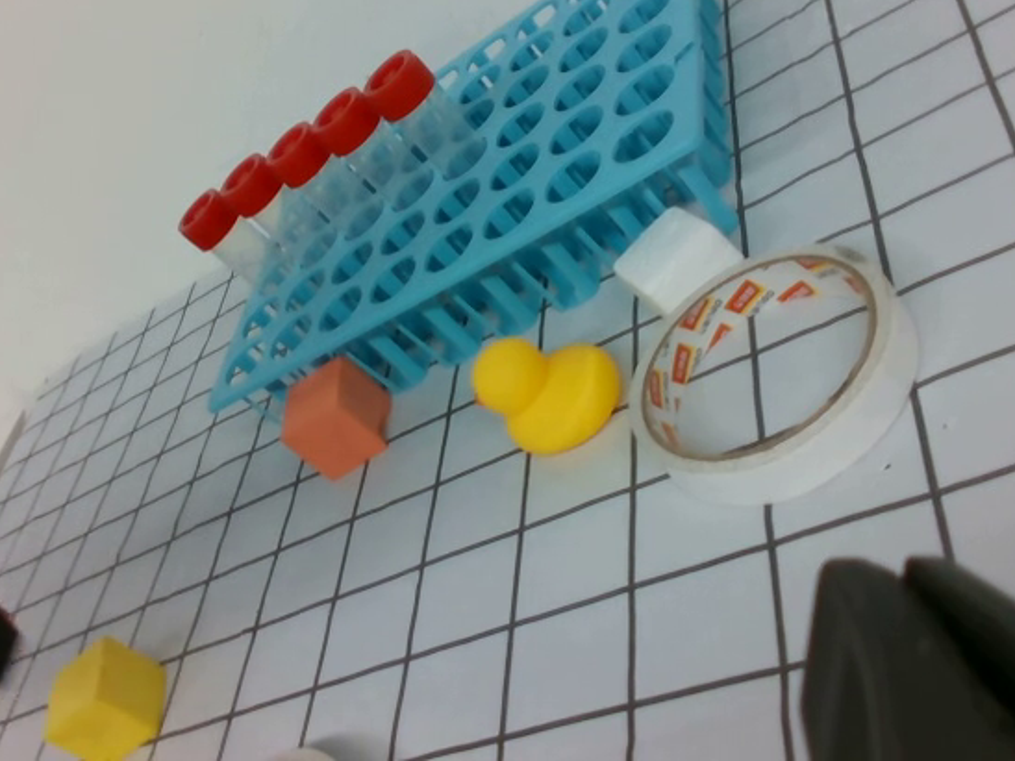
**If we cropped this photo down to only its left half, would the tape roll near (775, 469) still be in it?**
no

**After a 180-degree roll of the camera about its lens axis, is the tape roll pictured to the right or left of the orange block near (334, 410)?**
left

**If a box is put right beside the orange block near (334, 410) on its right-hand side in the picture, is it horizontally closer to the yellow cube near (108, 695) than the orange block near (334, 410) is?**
no

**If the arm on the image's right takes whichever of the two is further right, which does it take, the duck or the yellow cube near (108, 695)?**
the duck

